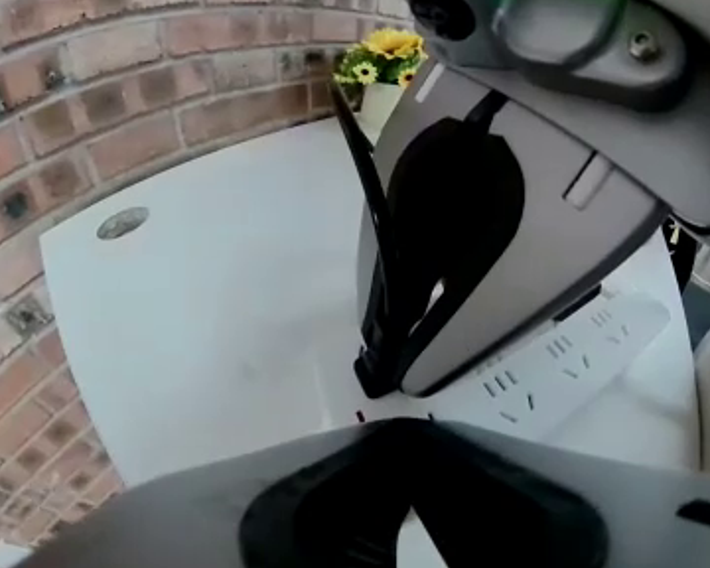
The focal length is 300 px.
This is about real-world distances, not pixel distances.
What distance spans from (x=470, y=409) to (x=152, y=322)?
204 mm

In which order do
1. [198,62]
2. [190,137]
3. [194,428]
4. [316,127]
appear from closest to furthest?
[194,428] < [198,62] < [190,137] < [316,127]

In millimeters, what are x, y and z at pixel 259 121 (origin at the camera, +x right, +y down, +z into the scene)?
(-161, -260, 445)

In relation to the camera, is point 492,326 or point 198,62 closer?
point 492,326

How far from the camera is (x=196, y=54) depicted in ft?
1.035

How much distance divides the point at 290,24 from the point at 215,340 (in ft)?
1.590

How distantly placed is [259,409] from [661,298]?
1.137 feet

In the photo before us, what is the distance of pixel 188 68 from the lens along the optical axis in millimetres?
319

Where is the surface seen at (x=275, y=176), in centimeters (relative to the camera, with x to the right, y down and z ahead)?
(-9.7, -12.7, 34.4)

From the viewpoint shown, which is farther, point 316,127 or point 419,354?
point 316,127

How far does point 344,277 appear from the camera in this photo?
0.719ft

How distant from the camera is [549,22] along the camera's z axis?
1.85 inches

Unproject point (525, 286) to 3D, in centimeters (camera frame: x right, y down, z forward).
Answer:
(5.1, 0.1, 8.0)

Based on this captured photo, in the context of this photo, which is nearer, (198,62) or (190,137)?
(198,62)

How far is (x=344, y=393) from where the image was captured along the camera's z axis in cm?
15.5

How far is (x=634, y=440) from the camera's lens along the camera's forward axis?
11.5 cm

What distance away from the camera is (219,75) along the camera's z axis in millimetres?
357

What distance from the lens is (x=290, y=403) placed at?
0.151 metres

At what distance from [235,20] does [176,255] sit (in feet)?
1.131

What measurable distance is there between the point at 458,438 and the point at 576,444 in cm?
11.3

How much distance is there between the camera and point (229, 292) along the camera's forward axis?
0.209m

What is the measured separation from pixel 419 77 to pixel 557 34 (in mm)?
70

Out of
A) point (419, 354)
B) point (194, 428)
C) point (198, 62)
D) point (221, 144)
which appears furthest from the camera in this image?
point (221, 144)
